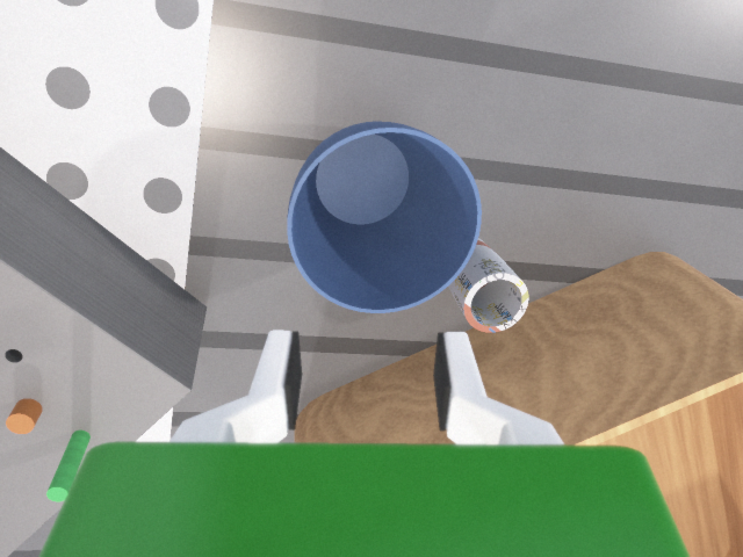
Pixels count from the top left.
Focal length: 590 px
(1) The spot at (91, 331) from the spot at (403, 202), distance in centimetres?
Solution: 16 cm.
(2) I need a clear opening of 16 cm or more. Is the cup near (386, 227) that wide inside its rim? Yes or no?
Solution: No.
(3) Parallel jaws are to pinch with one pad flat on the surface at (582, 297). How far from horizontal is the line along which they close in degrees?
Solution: 0 deg.
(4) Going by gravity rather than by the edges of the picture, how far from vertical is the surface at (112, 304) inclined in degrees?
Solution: 0 deg.
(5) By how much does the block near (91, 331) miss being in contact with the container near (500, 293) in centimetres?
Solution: 13 cm.
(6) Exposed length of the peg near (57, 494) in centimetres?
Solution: 3 cm.
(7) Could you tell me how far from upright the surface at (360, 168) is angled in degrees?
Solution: 90 deg.
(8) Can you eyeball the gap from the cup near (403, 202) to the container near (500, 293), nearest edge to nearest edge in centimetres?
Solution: 2 cm.
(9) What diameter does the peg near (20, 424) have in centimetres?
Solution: 1 cm.
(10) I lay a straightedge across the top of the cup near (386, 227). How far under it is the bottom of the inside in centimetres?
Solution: 7 cm.
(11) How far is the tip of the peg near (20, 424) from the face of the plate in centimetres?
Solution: 1 cm.
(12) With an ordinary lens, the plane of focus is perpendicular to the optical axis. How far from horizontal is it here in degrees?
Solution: 28 deg.
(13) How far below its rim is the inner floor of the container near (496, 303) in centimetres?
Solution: 5 cm.
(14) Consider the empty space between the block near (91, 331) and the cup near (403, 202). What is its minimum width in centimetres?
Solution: 7 cm.
